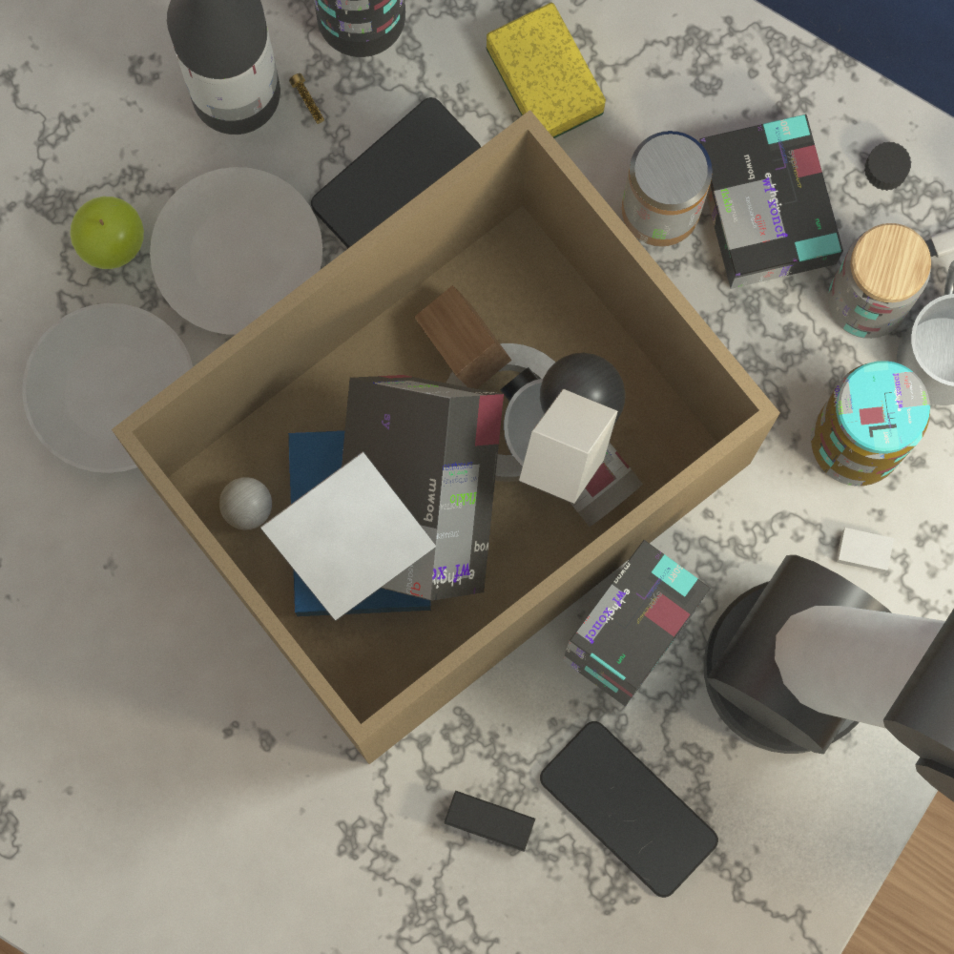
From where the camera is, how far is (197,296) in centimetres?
226.5

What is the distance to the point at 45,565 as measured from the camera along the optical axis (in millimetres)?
2236

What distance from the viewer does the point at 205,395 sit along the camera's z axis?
2092 mm

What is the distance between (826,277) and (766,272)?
0.207 ft

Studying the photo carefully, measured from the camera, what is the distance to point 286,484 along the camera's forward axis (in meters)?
2.245

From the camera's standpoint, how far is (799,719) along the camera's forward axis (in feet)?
6.754

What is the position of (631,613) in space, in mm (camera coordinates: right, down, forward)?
(118, 105, 2077)

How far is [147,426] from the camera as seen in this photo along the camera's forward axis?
205.1cm

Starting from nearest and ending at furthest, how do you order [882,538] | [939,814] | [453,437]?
[453,437] < [882,538] < [939,814]

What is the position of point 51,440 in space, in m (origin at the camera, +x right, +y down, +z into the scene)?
(-0.350, -0.030, 2.233)

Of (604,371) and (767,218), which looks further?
(767,218)

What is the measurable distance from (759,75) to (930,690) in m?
0.729

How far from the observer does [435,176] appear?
7.494 feet

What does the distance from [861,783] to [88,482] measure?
68.0 centimetres

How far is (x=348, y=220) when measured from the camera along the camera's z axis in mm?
2278

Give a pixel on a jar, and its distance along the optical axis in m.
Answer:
[880,280], 2.139 m

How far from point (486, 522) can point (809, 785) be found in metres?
0.349

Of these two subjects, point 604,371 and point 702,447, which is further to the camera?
point 702,447

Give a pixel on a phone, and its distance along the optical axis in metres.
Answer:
(629,809), 2.195 metres
